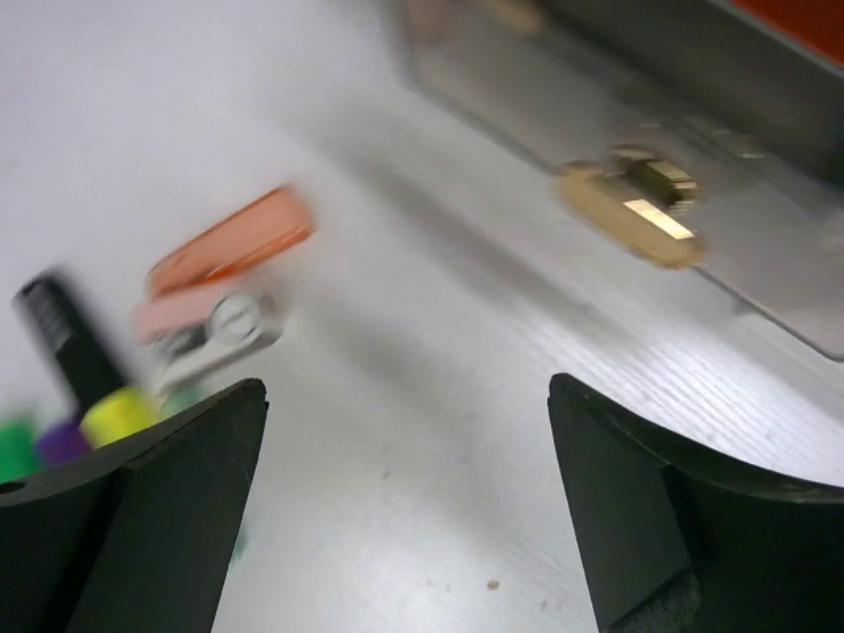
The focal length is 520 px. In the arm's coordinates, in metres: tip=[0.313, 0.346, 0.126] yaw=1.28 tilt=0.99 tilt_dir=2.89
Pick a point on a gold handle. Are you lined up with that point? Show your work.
Gold handle: pixel (633, 211)
Going straight down, the gripper lands at: (427, 385)
Error right in the picture ≈ 0.058 m
Error up in the picture ≈ 0.041 m
Picture right, in the arm's axes = (cos(yaw), sin(yaw)) = (cos(1.28), sin(1.28)) = (0.287, 0.958)
Picture up, in the arm's axes = (-sin(yaw), cos(yaw)) = (-0.958, 0.287)
Move = error right × picture right + error up × picture up = 0.058 × (0.287, 0.958) + 0.041 × (-0.958, 0.287) = (-0.023, 0.067) m
New position = tip + move = (0.313, 0.346) + (-0.023, 0.067) = (0.290, 0.413) m
Distance to move = √((-0.023)² + 0.067²) = 0.071 m
Lined up (within 0.02 m)? 0.071 ≥ 0.02, so no
